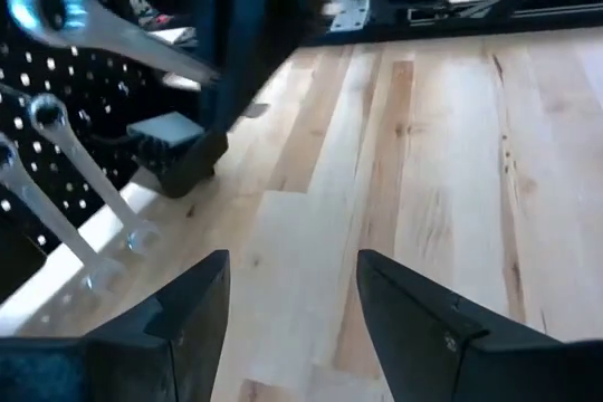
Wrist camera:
<question>How far off is the silver wrench at pixel (96,29) from the fingertips in each gripper direction?</question>
<answer>left: 6.5 centimeters, up: 6.9 centimeters, forward: 3.2 centimeters</answer>
